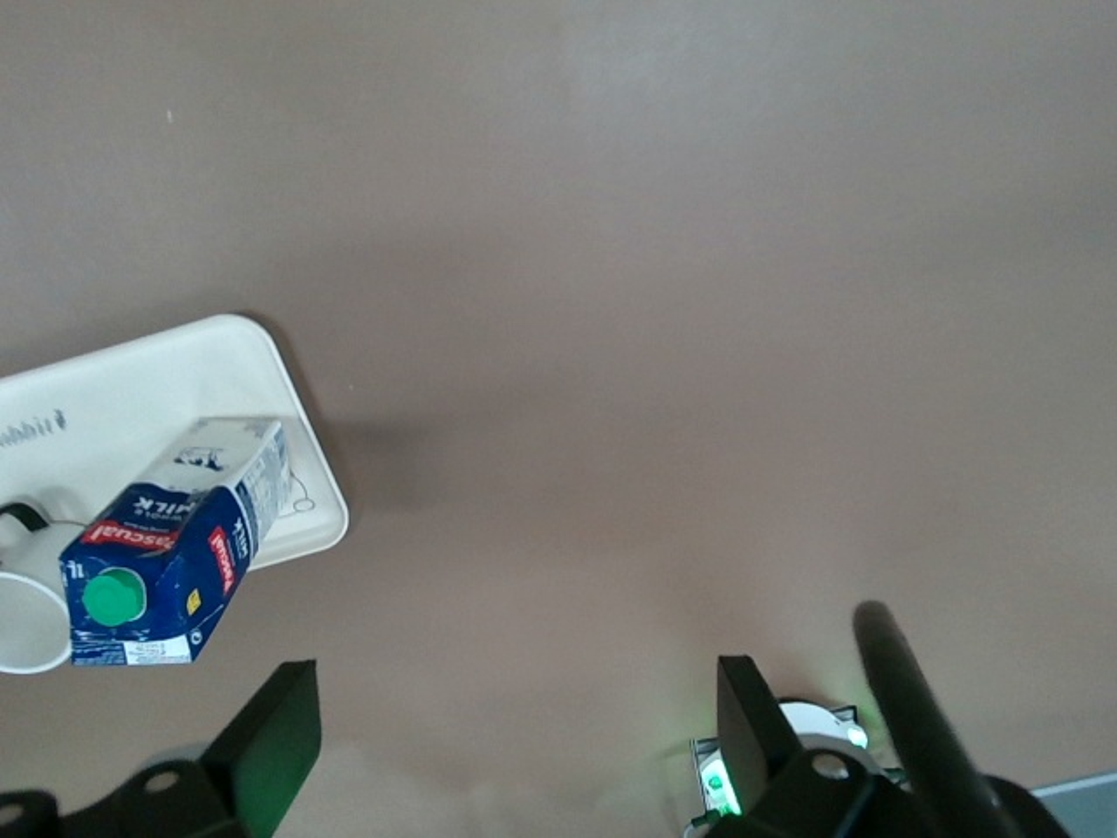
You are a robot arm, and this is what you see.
the dark blue milk carton width across = 0.09 metres.
real distance the dark blue milk carton at (152, 571) to the cup at (32, 594) = 0.24 metres.
more distant: the cup or the dark blue milk carton = The cup.
